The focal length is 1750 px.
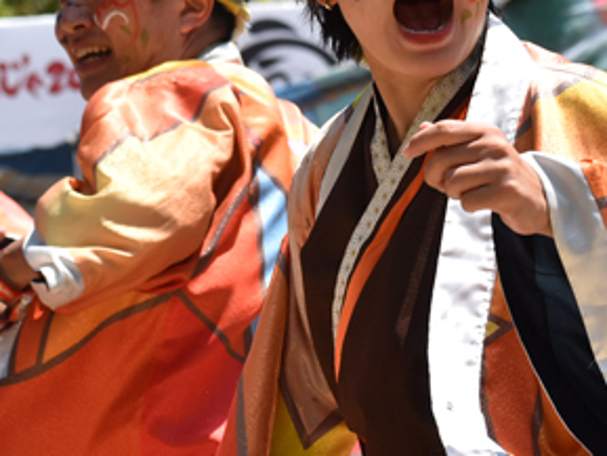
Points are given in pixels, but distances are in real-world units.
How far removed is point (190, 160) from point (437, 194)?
0.81 metres

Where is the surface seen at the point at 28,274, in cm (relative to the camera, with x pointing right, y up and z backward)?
(-39, -7, -255)

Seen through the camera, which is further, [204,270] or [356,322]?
[204,270]

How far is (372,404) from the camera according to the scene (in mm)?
1970

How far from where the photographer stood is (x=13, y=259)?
257cm

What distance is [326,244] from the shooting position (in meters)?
2.09

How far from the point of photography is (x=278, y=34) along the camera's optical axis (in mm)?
7472

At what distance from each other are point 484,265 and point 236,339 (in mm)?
964

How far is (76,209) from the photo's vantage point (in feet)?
8.33

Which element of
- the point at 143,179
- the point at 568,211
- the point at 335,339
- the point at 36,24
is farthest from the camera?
the point at 36,24

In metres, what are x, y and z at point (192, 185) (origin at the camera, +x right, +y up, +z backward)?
(-0.16, 0.06, -2.63)

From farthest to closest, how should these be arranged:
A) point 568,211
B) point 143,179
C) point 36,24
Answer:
point 36,24
point 143,179
point 568,211

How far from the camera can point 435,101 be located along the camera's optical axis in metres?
2.01

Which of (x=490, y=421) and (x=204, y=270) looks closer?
(x=490, y=421)

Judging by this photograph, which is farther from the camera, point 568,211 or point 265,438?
point 265,438

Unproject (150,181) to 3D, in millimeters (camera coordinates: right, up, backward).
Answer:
(-223, 68, -2594)

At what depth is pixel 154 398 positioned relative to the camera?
271 centimetres

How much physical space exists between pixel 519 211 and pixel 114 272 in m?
0.99

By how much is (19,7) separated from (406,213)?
393 inches

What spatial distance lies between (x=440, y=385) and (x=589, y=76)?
39cm

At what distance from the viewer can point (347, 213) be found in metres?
2.07

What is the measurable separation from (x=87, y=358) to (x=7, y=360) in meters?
0.13

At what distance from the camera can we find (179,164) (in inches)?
104
